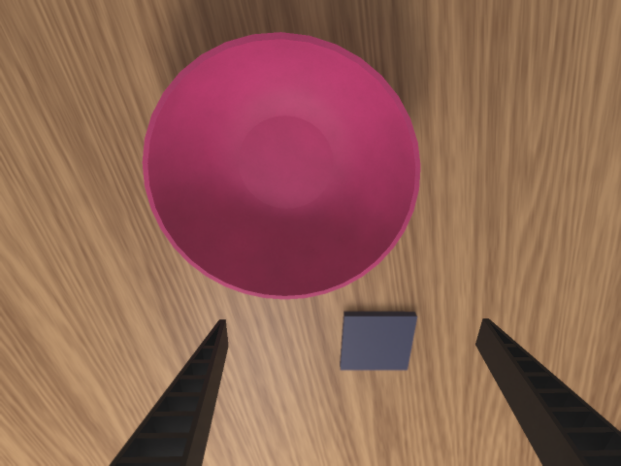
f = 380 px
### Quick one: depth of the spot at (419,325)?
around 0.337 m

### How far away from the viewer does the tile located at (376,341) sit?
around 0.334 m

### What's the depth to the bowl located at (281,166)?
around 0.265 m

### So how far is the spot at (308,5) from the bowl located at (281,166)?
around 0.099 m

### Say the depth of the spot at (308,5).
around 0.225 m

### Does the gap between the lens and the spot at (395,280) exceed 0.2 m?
yes

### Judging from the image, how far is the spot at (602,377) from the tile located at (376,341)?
around 0.236 m

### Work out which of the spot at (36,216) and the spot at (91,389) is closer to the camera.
the spot at (36,216)

